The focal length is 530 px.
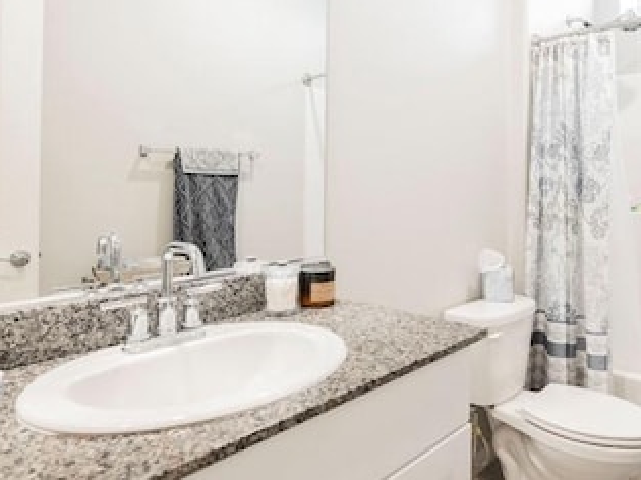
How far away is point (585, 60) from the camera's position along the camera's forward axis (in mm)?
1884

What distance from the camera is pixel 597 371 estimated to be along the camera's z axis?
1.92 m

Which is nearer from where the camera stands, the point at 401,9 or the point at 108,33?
the point at 108,33

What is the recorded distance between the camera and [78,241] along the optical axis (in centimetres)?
117

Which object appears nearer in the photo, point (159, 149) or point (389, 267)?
point (159, 149)

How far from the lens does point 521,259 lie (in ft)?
7.05

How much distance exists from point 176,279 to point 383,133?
0.72m

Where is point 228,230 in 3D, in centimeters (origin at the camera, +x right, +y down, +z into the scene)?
(-20, -3, 138)

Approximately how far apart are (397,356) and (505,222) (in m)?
1.27

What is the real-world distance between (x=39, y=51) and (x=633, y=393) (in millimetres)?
2255

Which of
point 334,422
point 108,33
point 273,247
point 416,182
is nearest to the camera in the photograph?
point 334,422

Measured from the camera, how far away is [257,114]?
1.37 m

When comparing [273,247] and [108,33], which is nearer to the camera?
[108,33]

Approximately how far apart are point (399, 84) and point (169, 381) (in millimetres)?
1045

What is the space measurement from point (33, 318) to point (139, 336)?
17cm

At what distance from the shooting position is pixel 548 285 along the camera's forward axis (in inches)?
79.1

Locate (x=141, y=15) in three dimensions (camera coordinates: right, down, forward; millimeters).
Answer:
(-361, -481, 1186)

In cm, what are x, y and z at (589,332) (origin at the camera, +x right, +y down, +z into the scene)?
(105, 37, 193)

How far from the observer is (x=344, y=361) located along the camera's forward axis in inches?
41.5

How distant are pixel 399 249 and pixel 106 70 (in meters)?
0.95

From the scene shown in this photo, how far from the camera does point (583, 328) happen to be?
1993 millimetres

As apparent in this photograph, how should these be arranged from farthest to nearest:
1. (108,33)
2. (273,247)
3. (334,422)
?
1. (273,247)
2. (108,33)
3. (334,422)

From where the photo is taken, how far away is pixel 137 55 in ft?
3.92
